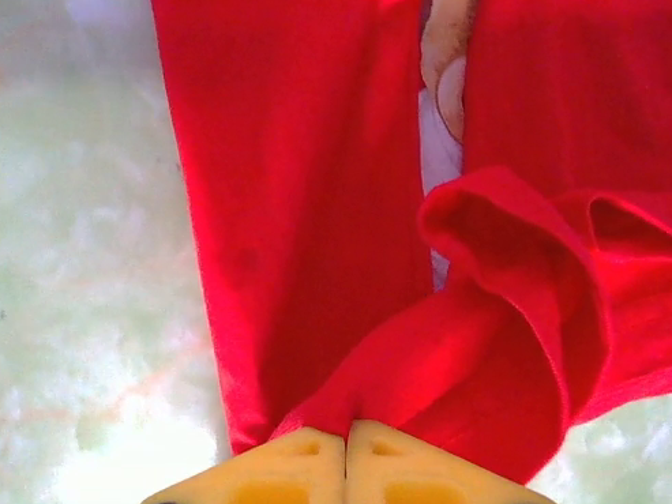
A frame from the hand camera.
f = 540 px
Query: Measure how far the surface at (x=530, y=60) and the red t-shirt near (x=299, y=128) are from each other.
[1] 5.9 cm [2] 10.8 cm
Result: [2]
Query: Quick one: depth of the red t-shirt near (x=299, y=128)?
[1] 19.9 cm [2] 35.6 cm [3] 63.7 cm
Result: [1]
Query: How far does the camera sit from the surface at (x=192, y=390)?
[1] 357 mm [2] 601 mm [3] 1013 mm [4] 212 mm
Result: [4]
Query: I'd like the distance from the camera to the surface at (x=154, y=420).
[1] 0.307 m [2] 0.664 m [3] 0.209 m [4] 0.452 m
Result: [3]
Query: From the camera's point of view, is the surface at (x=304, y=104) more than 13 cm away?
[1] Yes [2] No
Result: [1]
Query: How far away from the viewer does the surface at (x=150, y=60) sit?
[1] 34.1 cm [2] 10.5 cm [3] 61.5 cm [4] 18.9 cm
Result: [4]
